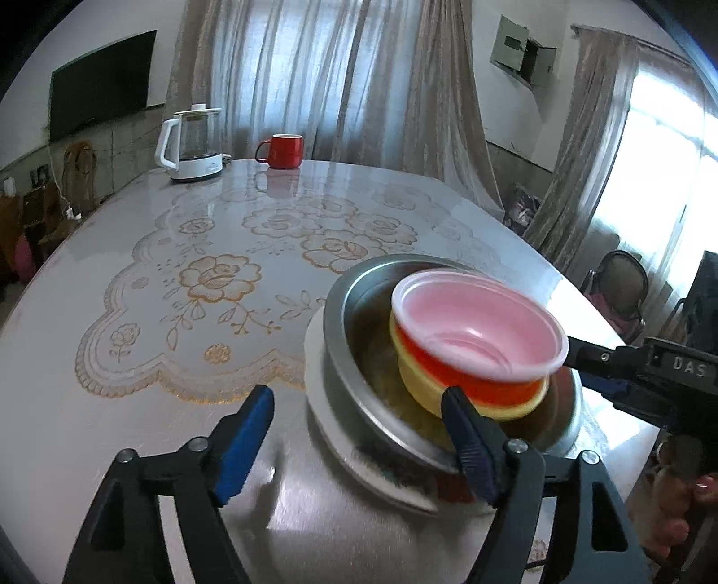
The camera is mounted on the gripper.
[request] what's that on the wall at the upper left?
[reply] It's a dark flat-screen TV.
[request] Please report the distance between the lens and the patterned white plate at (x=332, y=431). Reply in plain English.
[reply] Roughly 12.5 cm.
[request] The point at (x=301, y=120) or the point at (x=559, y=260): which one is farther away from the camera? Reply in plain English.
[reply] The point at (x=559, y=260) is further.
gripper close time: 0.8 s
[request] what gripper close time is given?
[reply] 0.8 s
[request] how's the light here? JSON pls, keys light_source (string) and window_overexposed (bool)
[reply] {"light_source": "daylight through windows", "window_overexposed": true}
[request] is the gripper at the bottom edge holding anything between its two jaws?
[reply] Its jaws are spread open and nothing is clearly gripped between them, though the right one overlaps the bowls in view.
[request] What is the distance between the camera and the red mug at (x=283, y=151)? Reply in plain English.
[reply] I'd say 57.5 cm.
